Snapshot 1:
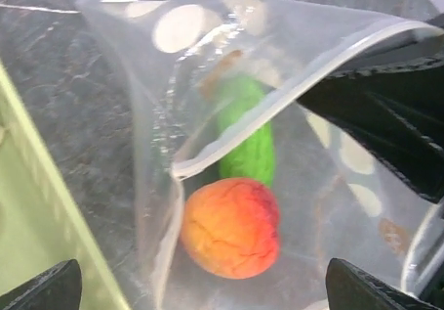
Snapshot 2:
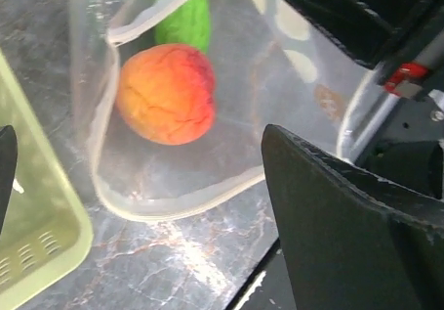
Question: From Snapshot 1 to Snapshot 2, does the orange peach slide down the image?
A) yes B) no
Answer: B) no

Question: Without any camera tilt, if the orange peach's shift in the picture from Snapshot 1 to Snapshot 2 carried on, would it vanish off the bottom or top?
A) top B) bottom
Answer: A) top

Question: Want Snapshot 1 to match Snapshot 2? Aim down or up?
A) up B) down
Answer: B) down

